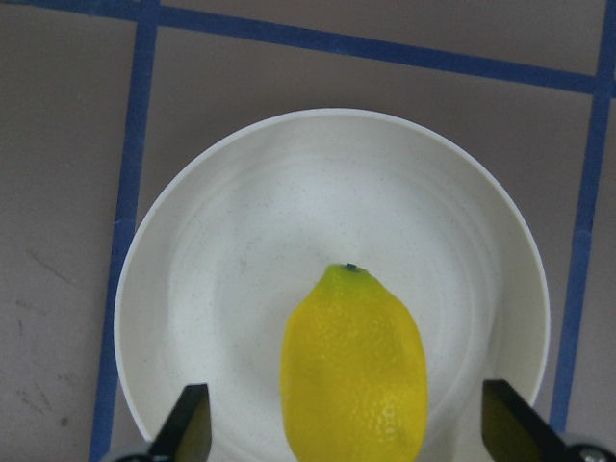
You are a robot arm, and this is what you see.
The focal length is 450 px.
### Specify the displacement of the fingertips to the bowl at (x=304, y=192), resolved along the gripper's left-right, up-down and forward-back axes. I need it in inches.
0.6 in to the left, then 2.7 in up, then 2.7 in forward

